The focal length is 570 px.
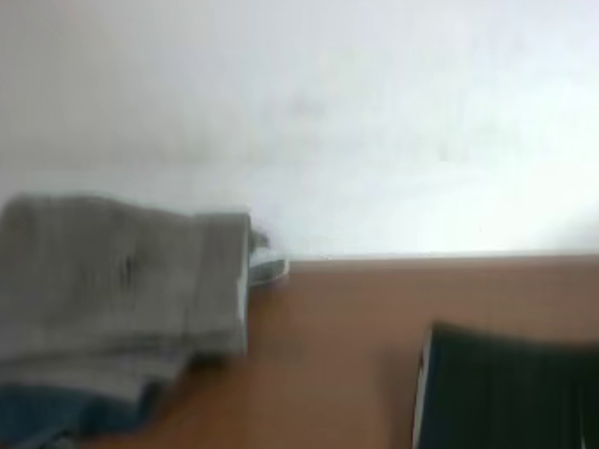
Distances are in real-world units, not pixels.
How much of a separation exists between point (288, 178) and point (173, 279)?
190 millimetres

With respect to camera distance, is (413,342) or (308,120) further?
(308,120)

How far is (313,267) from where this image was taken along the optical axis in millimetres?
638

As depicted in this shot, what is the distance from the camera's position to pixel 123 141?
0.623 m

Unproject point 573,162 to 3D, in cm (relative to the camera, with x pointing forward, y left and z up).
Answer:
(58.7, -29.4, 6.7)

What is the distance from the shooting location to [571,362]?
0.394m

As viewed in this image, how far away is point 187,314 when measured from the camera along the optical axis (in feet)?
1.424

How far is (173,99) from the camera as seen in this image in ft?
1.978

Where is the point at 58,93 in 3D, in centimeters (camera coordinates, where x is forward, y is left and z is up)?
(61.1, 24.1, 13.1)

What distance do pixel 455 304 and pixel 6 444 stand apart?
0.384 m

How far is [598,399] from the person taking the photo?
358mm

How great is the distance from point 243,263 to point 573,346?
29.2cm

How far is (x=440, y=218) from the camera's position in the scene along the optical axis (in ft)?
2.043

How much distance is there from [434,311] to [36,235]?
37.9 centimetres

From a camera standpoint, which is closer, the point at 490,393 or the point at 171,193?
the point at 490,393

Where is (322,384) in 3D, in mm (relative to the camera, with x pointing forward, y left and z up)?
(439, -18, -125)

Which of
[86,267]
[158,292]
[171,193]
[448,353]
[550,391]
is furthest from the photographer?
[171,193]

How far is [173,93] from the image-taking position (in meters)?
0.601

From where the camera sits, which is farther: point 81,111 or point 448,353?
point 81,111

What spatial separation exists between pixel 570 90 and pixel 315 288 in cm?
33.1

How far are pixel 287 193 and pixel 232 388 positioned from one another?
24.7 centimetres

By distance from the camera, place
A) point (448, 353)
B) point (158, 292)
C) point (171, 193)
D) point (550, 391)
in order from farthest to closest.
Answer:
point (171, 193)
point (158, 292)
point (448, 353)
point (550, 391)

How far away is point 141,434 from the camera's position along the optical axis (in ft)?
1.326
